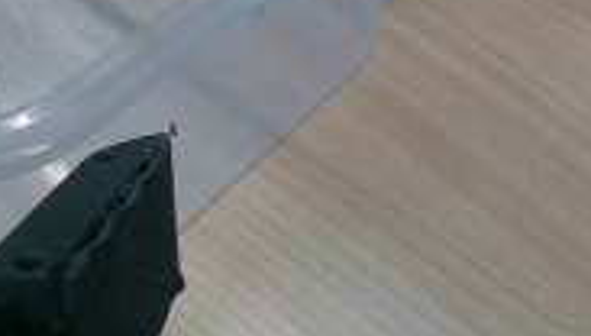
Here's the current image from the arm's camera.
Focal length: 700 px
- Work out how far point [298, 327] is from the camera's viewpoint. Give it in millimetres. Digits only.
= 229
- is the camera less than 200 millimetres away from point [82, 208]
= Yes.
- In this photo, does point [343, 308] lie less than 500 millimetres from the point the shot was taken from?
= Yes.
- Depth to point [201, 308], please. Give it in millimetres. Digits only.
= 231
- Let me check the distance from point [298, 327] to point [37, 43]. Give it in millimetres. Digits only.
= 153
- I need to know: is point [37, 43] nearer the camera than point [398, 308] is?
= No.
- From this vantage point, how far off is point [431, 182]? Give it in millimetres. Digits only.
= 258
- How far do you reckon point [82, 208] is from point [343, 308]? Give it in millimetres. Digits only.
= 163
